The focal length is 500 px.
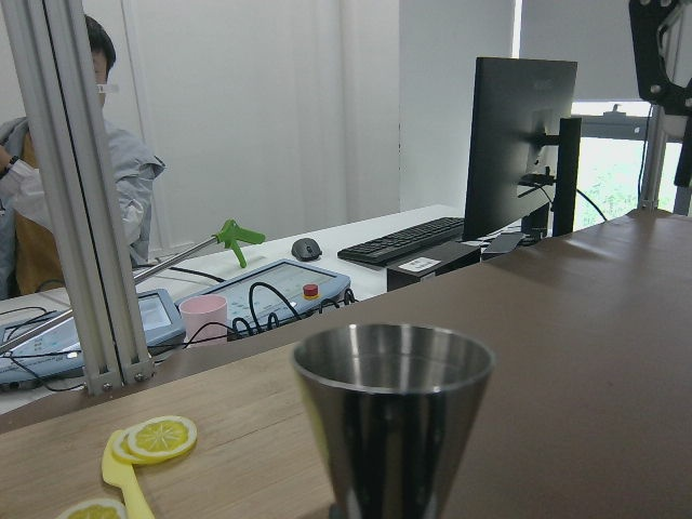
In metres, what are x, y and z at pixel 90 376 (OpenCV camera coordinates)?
(-0.268, 0.120, 0.526)

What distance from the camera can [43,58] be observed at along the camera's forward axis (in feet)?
1.437

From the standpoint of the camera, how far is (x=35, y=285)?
3.952 ft

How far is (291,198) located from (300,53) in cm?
77.0

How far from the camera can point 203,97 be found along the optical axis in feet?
8.085

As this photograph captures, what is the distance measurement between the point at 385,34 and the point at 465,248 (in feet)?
5.110

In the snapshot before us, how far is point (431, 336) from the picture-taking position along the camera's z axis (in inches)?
5.38

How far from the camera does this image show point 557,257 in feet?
2.973

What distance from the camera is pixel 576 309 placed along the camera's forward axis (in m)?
0.701

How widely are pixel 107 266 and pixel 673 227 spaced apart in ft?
3.568

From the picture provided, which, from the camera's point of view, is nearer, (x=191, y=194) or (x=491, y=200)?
(x=491, y=200)

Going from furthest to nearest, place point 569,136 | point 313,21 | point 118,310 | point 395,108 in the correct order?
point 313,21 > point 395,108 > point 569,136 > point 118,310

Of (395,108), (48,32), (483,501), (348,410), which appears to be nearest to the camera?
(348,410)

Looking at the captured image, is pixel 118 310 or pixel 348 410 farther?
pixel 118 310

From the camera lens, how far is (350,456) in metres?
0.110

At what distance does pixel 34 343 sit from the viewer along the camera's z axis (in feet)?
2.695

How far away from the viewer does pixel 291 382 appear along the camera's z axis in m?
0.524

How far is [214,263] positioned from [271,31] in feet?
5.841

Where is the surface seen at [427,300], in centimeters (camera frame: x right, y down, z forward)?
(12.1, 5.6, 75.1)

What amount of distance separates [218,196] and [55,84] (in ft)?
7.318

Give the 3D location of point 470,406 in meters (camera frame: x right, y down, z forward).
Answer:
(0.027, 0.031, 0.109)

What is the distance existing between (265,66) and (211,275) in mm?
1807

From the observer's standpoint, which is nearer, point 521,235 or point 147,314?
point 147,314
